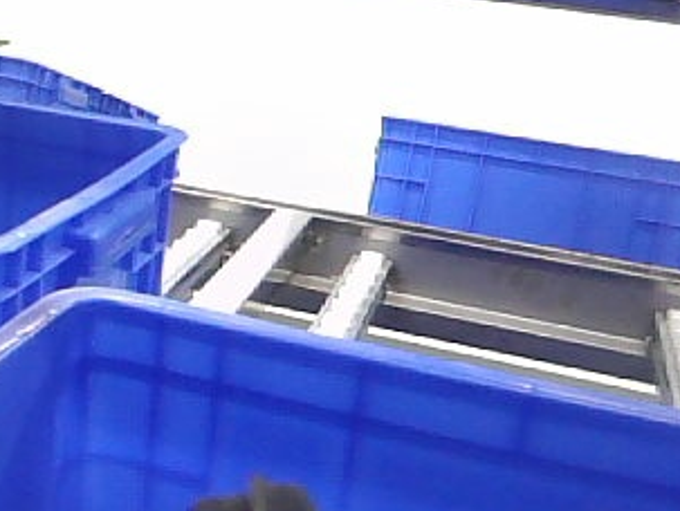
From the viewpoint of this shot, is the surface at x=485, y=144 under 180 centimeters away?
yes
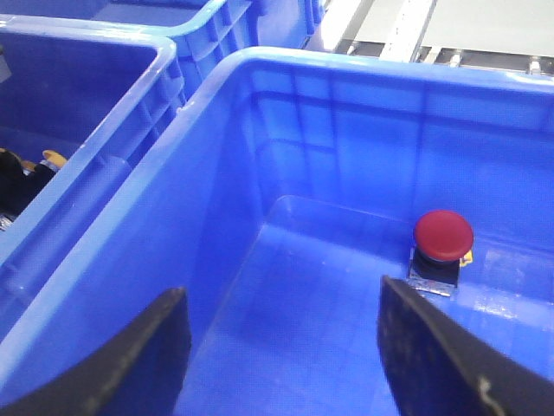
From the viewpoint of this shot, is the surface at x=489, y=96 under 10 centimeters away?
no
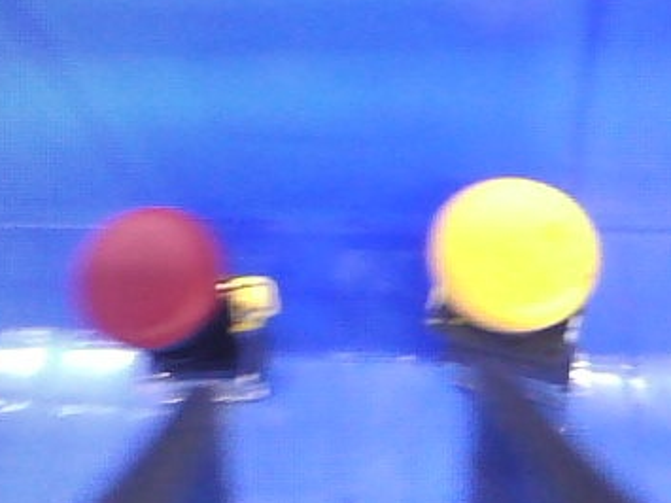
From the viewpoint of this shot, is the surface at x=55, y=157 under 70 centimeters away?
yes
